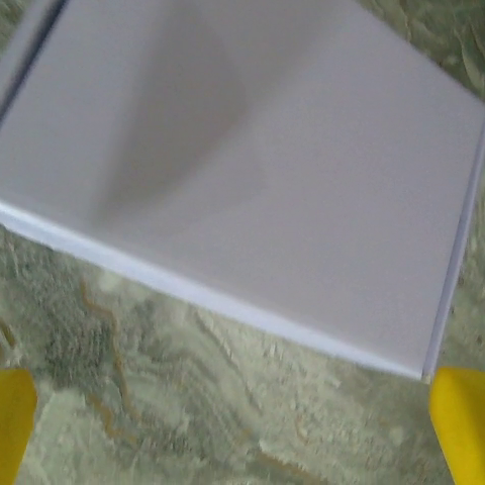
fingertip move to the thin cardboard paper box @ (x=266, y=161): 0.5in to the right, 1.4in up, 3.2in forward
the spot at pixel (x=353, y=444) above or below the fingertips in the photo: below
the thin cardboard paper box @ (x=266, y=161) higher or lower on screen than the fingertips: higher
